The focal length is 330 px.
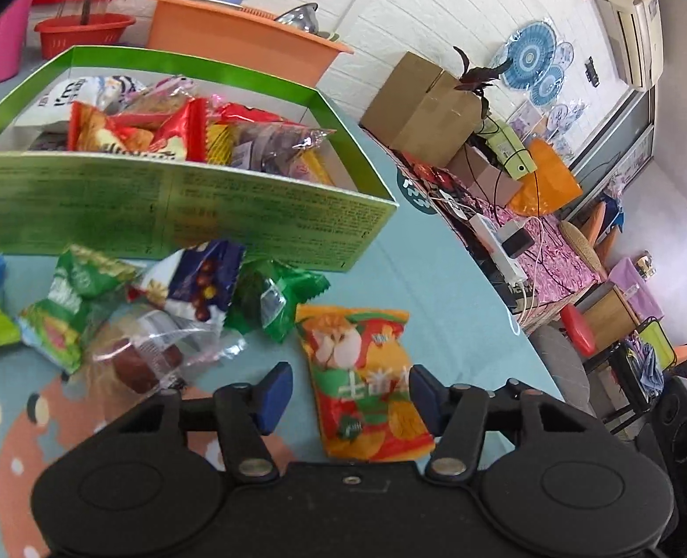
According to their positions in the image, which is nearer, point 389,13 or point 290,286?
point 290,286

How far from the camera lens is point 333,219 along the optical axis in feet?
0.635

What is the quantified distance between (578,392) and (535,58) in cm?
115.0

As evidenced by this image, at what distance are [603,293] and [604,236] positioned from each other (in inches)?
34.32

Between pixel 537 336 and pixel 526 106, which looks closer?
pixel 537 336

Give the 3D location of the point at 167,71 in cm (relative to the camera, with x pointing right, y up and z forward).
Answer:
(-17.0, 20.2, 23.3)

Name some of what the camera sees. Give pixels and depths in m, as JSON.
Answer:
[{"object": "orange snack packet", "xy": [366, 384], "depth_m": 0.158}]

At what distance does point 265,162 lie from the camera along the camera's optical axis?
0.580 feet

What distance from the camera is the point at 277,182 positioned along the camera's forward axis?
0.514 ft

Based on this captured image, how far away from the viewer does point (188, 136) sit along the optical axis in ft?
0.488

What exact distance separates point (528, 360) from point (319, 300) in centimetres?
23.7

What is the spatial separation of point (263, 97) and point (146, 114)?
7.03 inches

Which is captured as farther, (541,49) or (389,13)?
(541,49)

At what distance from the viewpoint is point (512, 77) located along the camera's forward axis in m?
0.866

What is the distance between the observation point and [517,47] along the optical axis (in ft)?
2.474

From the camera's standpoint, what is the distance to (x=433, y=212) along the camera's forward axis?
410 mm

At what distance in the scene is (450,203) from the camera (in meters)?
0.735

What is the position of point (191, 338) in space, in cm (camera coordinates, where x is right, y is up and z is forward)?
(-6.4, -2.5, 12.7)
